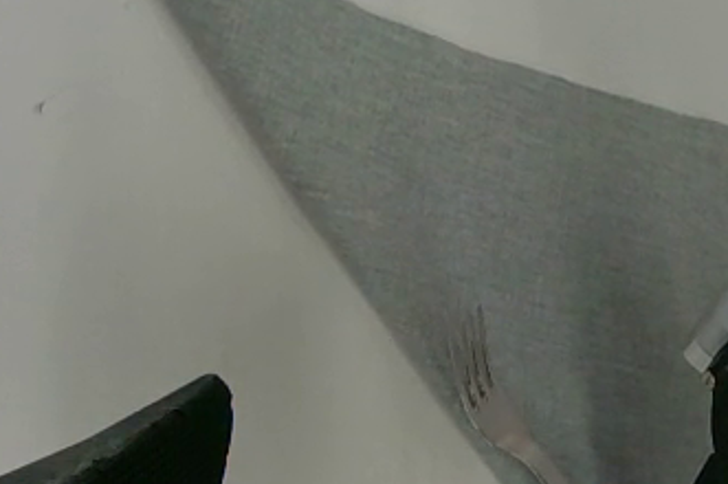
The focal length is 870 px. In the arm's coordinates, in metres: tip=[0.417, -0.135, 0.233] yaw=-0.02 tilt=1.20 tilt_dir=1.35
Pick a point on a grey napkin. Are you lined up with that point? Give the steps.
Grey napkin: pixel (462, 177)
Spot straight below the gripper: (212, 455)
Offset right in the picture ~ 0.106 m
Offset up in the picture ~ 0.134 m
Picture right, in the arm's axes = (cos(yaw), sin(yaw)) = (cos(-0.02), sin(-0.02)) = (1.000, -0.020)
Picture up, in the arm's axes = (-sin(yaw), cos(yaw)) = (0.020, 1.000)
Move = offset right * picture right + offset up * picture up = 0.106 * (1.000, -0.020) + 0.134 * (0.020, 1.000) = (0.109, 0.132) m
Goal = tip + move = (0.417, -0.135) + (0.109, 0.132) = (0.526, -0.003) m
Length of the move = sqrt(0.109**2 + 0.132**2) = 0.171 m
Lined up (within 0.02 m)? 0.171 >= 0.02, so no
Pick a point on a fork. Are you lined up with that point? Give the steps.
Fork: pixel (491, 408)
Spot straight below the gripper: (212, 455)
Offset right in the picture ~ 0.123 m
Offset up in the picture ~ 0.024 m
Picture right, in the arm's axes = (cos(yaw), sin(yaw)) = (cos(-0.02), sin(-0.02)) = (1.000, -0.020)
Picture up, in the arm's axes = (-sin(yaw), cos(yaw)) = (0.020, 1.000)
Move = offset right * picture right + offset up * picture up = 0.123 * (1.000, -0.020) + 0.024 * (0.020, 1.000) = (0.123, 0.022) m
Goal = tip + move = (0.417, -0.135) + (0.123, 0.022) = (0.540, -0.113) m
Length of the move = sqrt(0.123**2 + 0.022**2) = 0.125 m
Lined up (within 0.02 m)? 0.125 >= 0.02, so no
